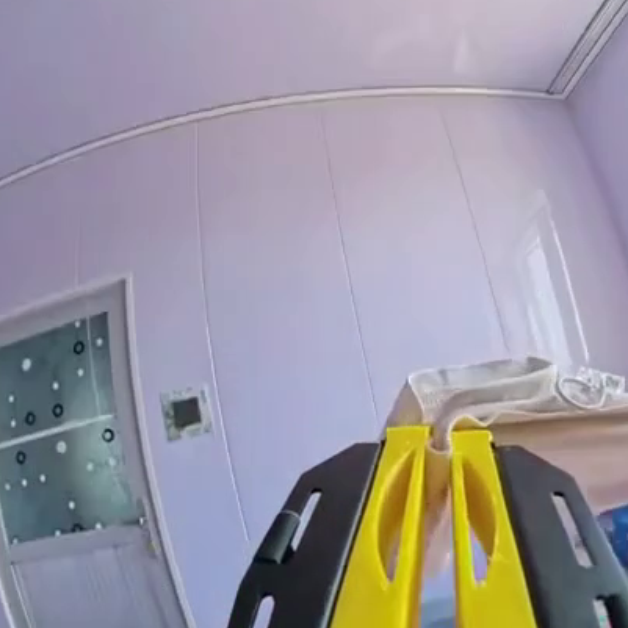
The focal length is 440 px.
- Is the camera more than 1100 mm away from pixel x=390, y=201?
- yes
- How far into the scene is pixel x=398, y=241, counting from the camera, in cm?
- 246.7 cm
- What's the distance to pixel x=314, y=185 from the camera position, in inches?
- 103.6 in
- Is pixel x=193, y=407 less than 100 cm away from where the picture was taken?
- no
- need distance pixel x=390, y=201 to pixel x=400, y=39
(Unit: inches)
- 42.0 in
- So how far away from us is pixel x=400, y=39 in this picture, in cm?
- 252.9 cm
